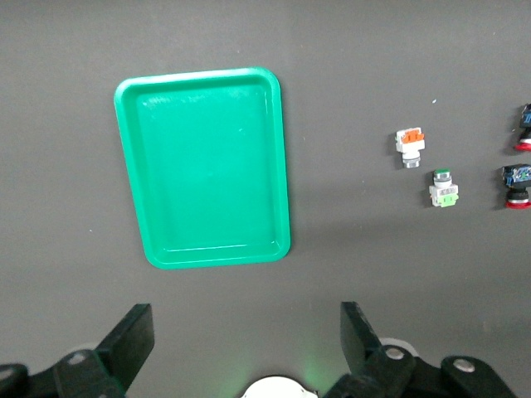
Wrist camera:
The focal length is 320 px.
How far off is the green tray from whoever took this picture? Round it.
22 in
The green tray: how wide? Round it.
10 in
